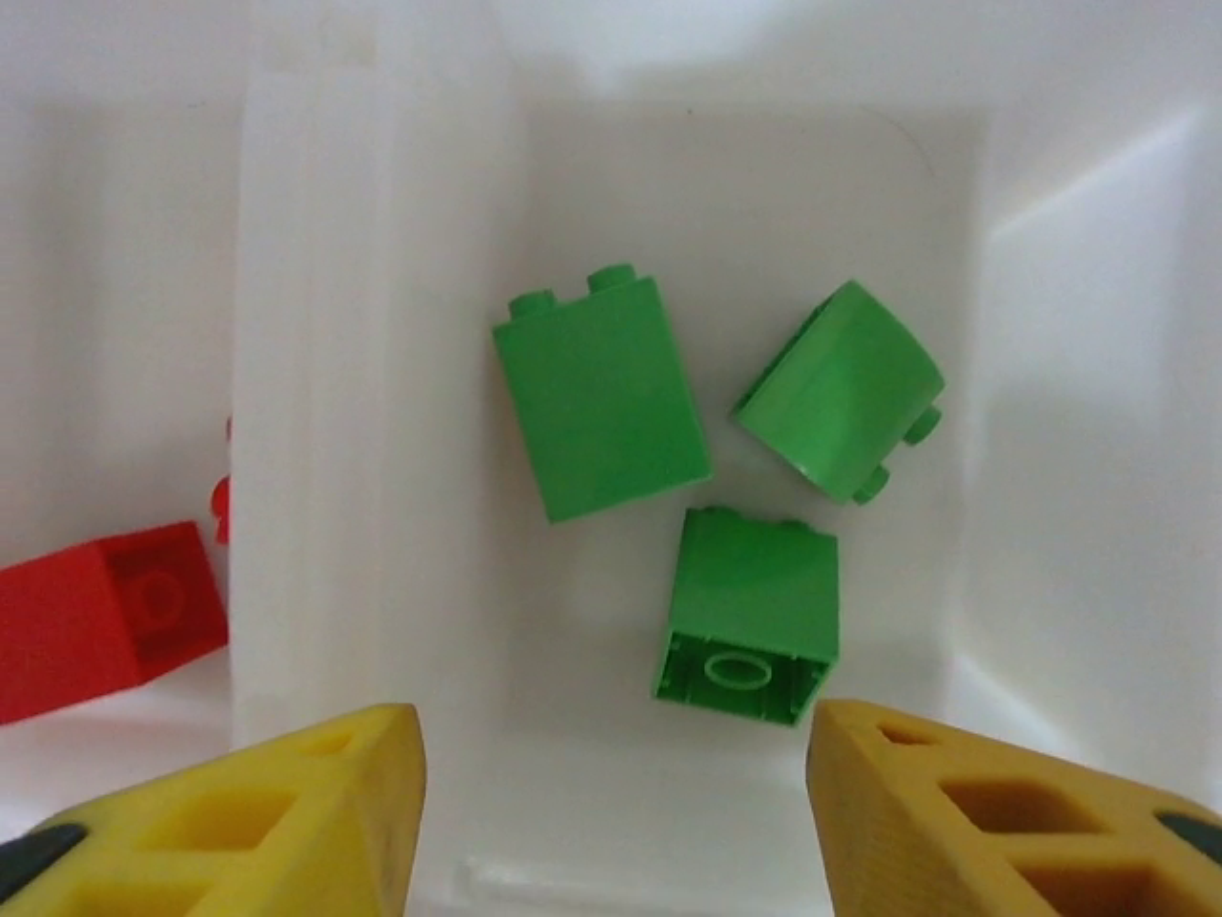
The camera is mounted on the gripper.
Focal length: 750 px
Q: In the real world, how wide is the small green lego near [753, 631]?
A: About 32 mm
Q: Report the point-to-point distance between the green brick near [850, 390] and the small green lego near [753, 631].
A: About 48 mm
